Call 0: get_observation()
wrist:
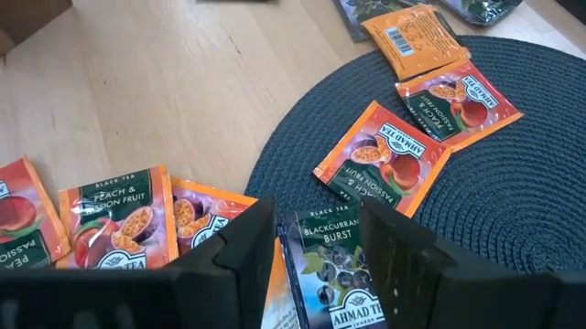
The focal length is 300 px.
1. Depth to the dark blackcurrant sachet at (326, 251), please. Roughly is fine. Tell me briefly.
It's about 0.16 metres away.
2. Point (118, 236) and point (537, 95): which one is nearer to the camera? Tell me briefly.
It looks like point (118, 236) is nearer.
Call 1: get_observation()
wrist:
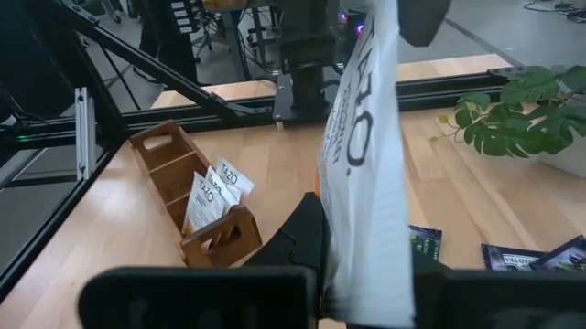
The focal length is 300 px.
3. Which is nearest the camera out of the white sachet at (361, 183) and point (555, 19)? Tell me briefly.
That would be the white sachet at (361, 183).
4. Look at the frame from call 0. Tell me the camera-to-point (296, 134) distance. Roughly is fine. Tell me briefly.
The camera is 0.21 metres from point (296, 134).
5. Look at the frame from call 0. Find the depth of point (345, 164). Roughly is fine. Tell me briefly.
Around 0.20 metres.
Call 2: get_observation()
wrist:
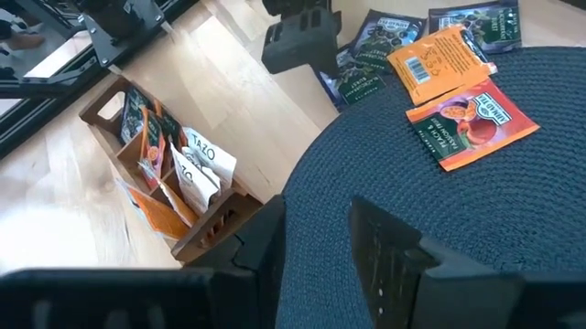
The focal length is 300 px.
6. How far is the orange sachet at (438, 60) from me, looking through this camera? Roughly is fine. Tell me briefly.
Approximately 0.28 metres.
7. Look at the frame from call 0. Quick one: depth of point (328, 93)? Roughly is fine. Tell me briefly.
Estimated at 0.23 metres.
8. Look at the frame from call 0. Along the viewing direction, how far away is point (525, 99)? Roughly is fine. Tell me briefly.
Point (525, 99) sits about 0.23 metres away.
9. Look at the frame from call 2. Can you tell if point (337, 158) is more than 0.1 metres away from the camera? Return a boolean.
true
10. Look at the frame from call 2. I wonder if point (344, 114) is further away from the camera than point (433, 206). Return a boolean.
true
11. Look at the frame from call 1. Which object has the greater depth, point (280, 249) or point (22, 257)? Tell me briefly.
Point (22, 257) is further.
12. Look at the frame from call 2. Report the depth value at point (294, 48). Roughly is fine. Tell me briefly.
0.22 metres from the camera.
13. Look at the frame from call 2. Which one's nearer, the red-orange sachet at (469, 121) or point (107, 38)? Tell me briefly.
I'd say the red-orange sachet at (469, 121).
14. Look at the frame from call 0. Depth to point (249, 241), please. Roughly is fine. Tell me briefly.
0.07 metres.
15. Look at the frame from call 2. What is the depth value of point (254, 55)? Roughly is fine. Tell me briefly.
About 0.38 metres from the camera.
